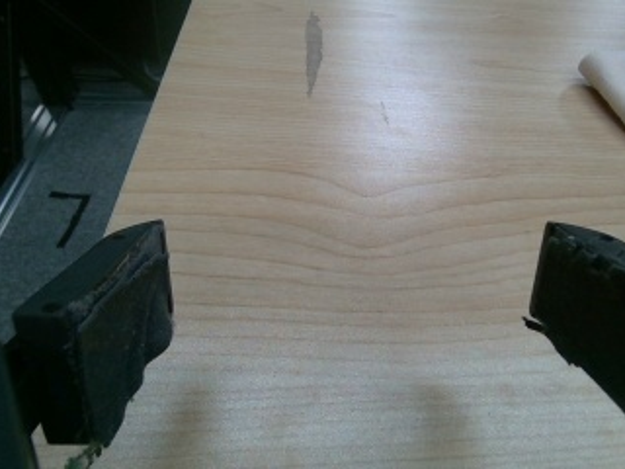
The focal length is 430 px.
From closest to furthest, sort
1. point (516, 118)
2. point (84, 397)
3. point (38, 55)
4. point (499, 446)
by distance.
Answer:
point (84, 397) < point (499, 446) < point (516, 118) < point (38, 55)

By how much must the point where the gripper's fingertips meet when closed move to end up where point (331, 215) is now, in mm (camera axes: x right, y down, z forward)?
(-2, -14, 41)

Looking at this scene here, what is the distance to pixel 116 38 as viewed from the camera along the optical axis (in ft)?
3.749

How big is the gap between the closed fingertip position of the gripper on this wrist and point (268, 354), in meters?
0.034

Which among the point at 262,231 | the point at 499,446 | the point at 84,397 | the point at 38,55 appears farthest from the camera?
the point at 38,55

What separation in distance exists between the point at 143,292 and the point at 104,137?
49.37 inches

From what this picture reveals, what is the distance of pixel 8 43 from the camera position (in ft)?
3.015

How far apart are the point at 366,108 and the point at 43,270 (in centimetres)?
92.9

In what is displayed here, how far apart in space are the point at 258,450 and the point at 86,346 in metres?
0.059

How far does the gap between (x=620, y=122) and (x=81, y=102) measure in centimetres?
139.5

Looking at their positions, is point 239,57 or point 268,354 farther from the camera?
point 239,57

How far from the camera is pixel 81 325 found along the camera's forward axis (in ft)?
0.204

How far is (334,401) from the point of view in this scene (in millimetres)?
113

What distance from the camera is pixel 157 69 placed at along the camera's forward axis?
123.7 centimetres

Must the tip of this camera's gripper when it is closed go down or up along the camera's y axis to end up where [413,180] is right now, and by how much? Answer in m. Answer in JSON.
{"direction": "up", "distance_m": 0.029}

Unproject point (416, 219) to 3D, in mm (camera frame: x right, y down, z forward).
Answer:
(38, -5, 157)

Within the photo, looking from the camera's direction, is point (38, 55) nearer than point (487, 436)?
No

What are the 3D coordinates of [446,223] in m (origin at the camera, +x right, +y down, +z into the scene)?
(0.049, -0.004, 0.156)

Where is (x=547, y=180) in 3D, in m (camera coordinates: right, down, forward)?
(0.097, -0.022, 0.176)

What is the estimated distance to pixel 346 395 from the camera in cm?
11.4

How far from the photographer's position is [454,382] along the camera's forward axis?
11.9 centimetres

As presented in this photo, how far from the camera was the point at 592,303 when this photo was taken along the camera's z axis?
80 mm

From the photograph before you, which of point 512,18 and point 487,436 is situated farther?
point 512,18

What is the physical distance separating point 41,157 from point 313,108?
116.4 cm

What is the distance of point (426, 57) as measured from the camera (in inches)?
9.20

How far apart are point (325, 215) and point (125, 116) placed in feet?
4.159

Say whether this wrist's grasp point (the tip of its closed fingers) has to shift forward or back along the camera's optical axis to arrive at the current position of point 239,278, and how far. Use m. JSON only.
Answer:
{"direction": "forward", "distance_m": 0.021}
